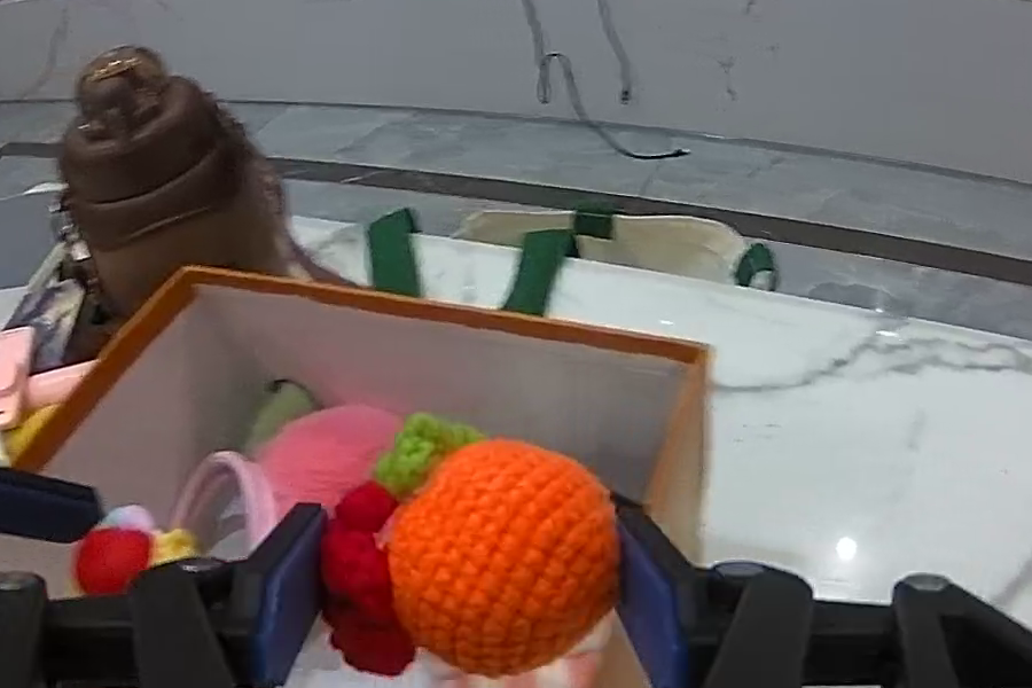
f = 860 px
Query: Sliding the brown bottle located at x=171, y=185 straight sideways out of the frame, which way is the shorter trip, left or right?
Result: left
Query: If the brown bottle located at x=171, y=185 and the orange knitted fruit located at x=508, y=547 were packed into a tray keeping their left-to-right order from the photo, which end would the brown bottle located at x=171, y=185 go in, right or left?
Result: left
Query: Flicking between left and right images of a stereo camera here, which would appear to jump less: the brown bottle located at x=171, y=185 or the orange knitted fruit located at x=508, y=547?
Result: the brown bottle
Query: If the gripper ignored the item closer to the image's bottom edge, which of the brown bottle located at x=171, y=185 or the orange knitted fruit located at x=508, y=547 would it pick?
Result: the brown bottle
